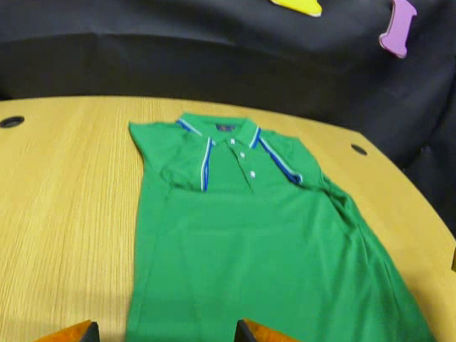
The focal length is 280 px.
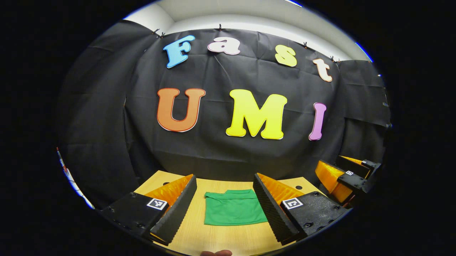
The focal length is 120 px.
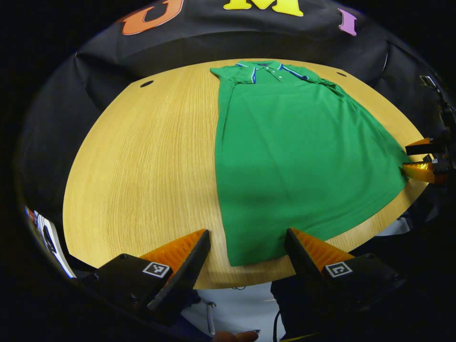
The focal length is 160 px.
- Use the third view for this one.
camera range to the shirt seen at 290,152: 6.7 in
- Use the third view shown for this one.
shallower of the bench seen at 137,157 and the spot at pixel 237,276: the spot at pixel 237,276
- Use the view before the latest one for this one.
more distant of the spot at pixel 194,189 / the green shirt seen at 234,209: the green shirt seen at 234,209
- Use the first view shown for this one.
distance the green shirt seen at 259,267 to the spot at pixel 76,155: 11.4 in
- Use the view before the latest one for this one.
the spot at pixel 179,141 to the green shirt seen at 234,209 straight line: 19.4 in
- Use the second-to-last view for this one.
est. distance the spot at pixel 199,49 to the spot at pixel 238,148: 29.7 in
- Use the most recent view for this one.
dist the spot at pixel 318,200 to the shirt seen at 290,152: 2.9 in
